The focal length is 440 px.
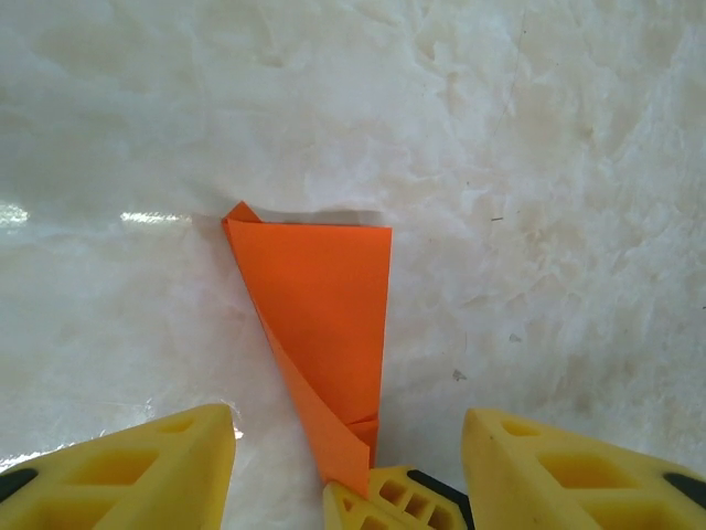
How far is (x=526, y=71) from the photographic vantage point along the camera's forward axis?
26.1 cm

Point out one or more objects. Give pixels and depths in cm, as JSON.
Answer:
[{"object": "orange paper plane", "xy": [325, 331], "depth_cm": 20.1}]

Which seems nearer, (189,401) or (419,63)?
(189,401)

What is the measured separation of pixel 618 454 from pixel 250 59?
0.175 m

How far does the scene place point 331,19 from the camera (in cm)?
19.0

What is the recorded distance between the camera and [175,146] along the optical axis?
16.4 centimetres

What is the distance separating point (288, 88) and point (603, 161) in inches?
9.96

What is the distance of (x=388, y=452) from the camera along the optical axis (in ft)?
0.803

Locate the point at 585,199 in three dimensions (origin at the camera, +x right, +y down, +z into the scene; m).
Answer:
(0.173, -0.050, 0.311)

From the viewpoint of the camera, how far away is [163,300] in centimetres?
17.0

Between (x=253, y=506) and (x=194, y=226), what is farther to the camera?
(x=253, y=506)

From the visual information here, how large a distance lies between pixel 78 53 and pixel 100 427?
13.4cm

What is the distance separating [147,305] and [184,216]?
0.037 meters

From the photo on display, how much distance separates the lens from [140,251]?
0.163 m

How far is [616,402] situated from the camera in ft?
1.242

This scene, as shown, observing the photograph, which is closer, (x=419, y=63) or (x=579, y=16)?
(x=419, y=63)

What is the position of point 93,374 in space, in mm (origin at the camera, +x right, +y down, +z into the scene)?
(-94, 39, 160)

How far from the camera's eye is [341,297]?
0.661 feet
